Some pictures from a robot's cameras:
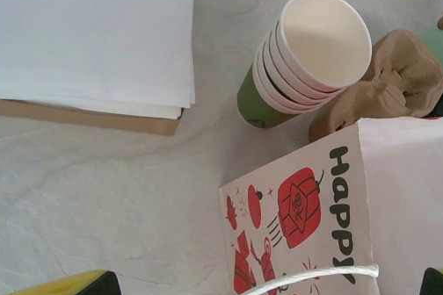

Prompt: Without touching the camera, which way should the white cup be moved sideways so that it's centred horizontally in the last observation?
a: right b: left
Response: b

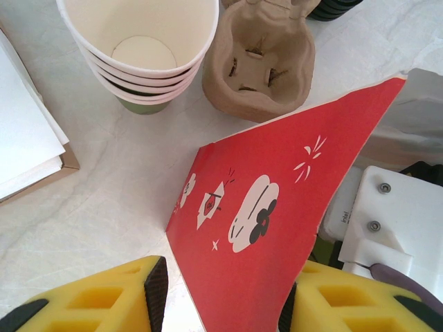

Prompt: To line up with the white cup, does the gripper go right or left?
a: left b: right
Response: a

